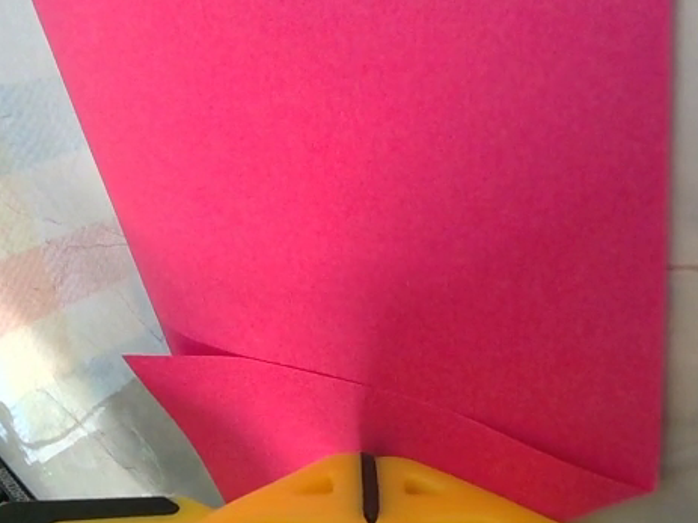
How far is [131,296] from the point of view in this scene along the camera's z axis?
0.133m

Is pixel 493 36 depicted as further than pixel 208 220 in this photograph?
No

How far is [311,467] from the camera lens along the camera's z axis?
0.275 ft

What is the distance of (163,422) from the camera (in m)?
0.154

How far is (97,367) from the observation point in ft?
0.565

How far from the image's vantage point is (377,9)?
0.189ft

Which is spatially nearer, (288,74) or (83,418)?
(288,74)

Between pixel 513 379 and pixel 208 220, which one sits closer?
pixel 513 379

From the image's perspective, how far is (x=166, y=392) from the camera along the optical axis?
0.422 ft

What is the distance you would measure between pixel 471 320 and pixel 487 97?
25mm

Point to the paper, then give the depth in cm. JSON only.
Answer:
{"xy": [386, 157], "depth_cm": 6.5}

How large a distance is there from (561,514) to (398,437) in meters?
0.025

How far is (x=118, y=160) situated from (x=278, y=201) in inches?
1.66

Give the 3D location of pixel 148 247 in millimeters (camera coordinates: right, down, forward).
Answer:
(-38, -3, 114)

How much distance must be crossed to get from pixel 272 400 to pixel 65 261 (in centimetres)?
8.2

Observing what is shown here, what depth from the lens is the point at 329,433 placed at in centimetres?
9.6

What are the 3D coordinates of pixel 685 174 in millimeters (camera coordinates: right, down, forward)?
(27, -7, 46)

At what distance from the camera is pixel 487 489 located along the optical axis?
76 millimetres
